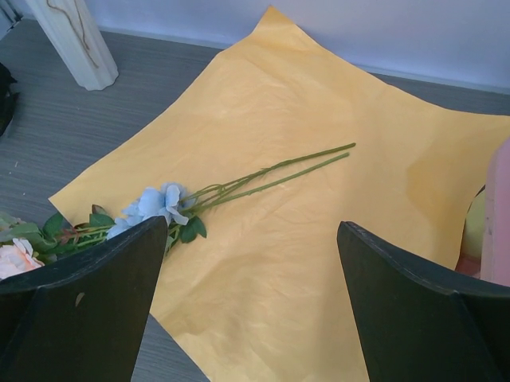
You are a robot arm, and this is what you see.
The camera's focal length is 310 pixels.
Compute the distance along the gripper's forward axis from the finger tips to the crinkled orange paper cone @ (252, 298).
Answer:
6.5 centimeters in the pointing direction.
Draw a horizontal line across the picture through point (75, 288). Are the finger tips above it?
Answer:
Yes.
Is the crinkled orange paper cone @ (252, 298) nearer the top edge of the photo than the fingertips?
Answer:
No.
